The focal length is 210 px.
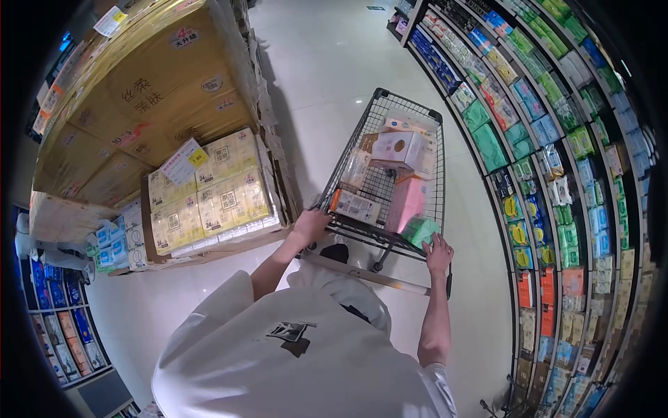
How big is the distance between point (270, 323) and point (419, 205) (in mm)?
789

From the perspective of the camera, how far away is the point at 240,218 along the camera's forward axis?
0.557 metres

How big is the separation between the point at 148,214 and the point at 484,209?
2461 millimetres

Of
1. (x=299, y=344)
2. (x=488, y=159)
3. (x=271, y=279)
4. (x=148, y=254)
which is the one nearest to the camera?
(x=299, y=344)

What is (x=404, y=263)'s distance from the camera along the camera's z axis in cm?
158.3

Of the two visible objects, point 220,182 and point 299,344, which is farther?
point 220,182

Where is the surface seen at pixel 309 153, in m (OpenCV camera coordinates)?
(-0.222, -0.440, 1.532)

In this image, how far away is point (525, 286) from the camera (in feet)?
4.391

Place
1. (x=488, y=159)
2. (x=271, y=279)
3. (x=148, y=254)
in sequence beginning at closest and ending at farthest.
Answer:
(x=271, y=279) → (x=148, y=254) → (x=488, y=159)

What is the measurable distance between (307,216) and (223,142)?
1.200 feet

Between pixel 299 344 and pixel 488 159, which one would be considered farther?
pixel 488 159

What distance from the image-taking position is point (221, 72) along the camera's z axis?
1.147 feet

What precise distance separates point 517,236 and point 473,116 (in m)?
1.170

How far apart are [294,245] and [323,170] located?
3.471ft

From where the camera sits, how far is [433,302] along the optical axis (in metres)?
0.493

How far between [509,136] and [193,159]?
205.4 centimetres

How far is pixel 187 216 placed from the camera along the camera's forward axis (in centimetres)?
53.3

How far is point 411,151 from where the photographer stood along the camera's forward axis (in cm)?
81.6

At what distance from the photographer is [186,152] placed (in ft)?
1.624

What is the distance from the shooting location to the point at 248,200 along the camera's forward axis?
0.565 meters

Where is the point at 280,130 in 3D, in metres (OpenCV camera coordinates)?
(-0.511, -0.720, 1.732)

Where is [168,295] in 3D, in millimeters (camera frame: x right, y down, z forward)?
(-1499, 729, 1333)
